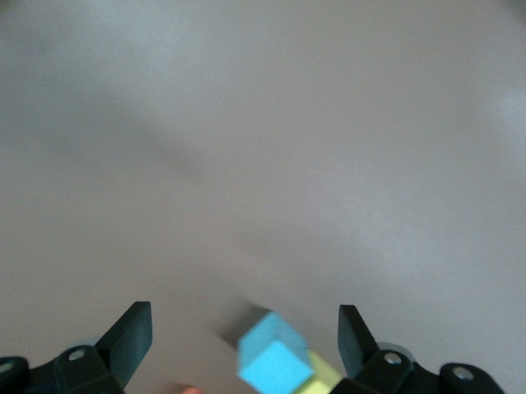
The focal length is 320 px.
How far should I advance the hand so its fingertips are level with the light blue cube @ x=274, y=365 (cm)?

about 17.0 cm

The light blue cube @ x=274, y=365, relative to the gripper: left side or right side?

right

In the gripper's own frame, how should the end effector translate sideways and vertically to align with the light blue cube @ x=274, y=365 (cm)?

2.0 cm right, then 13.3 cm down

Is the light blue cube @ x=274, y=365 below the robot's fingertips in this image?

yes

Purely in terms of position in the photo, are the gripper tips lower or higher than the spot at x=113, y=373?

higher

